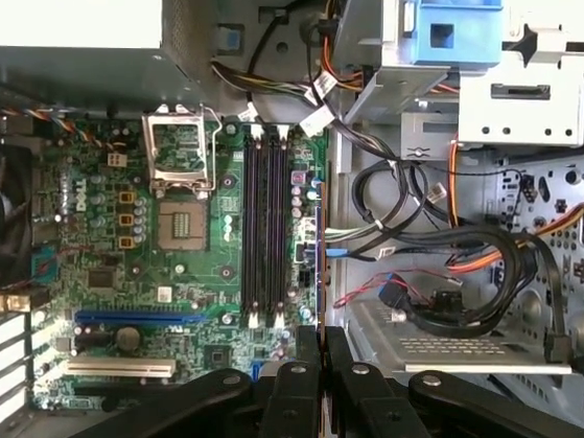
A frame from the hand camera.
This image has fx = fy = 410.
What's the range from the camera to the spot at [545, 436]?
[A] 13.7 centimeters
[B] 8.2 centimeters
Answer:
[B] 8.2 centimeters
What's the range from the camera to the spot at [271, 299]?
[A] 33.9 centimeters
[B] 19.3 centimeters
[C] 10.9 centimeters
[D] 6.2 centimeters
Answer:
[A] 33.9 centimeters
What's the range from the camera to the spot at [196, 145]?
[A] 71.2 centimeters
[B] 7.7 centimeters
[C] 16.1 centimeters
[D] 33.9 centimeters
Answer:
[D] 33.9 centimeters
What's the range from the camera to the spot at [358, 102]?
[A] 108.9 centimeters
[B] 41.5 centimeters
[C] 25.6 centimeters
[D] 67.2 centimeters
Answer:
[C] 25.6 centimeters
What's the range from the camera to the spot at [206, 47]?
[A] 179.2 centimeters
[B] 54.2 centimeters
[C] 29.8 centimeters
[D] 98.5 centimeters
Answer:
[C] 29.8 centimeters
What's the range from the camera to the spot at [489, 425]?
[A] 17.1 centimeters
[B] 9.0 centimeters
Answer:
[B] 9.0 centimeters
